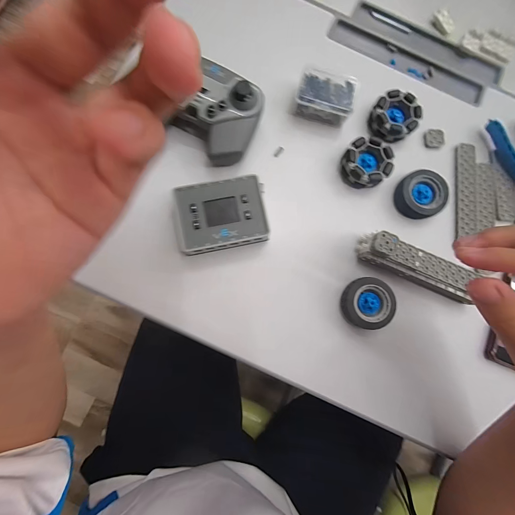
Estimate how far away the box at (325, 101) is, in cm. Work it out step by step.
Opposite edges: (296, 93), (353, 105)
Real size ≈ 7.5 cm
Apparent size = √((353 - 296)² + (105 - 93)²) = 58 px
Focal length ≈ 250 px
Distance from the camera = focal length × real size / apparent size = 250 × 7.5 / 58 = 32.3 cm
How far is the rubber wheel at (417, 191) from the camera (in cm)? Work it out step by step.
Opposite edges: (393, 193), (449, 193)
Real size ≈ 7.2 cm
Apparent size = 449 - 393 = 56 px
Distance from the camera = focal length × real size / apparent size = 250 × 7.2 / 56 = 32.1 cm
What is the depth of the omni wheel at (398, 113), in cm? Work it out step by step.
Opposite edges: (367, 117), (422, 117)
Real size ≈ 7.3 cm
Apparent size = 422 - 367 = 55 px
Distance from the camera = focal length × real size / apparent size = 250 × 7.3 / 55 = 33.2 cm
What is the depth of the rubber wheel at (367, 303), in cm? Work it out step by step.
Opposite edges: (339, 304), (396, 304)
Real size ≈ 6.9 cm
Apparent size = 396 - 339 = 57 px
Distance from the camera = focal length × real size / apparent size = 250 × 6.9 / 57 = 30.3 cm
